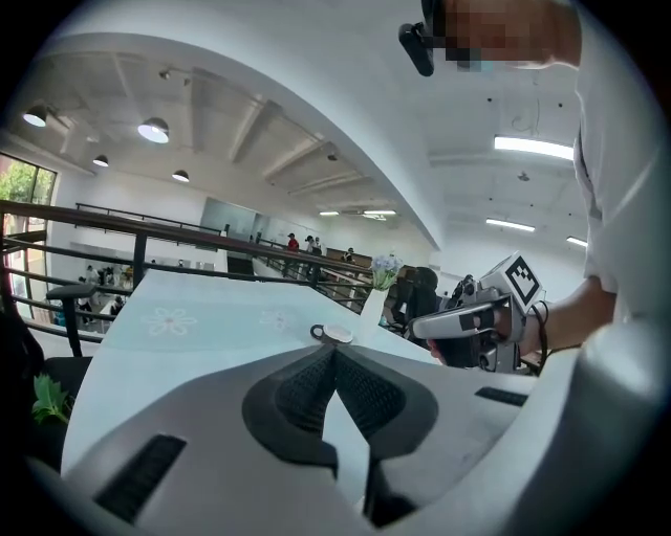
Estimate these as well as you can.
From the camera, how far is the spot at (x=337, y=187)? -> approximately 5.13m
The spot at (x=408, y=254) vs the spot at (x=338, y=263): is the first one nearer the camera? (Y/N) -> N
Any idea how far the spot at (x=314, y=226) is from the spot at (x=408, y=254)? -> approximately 4.18m
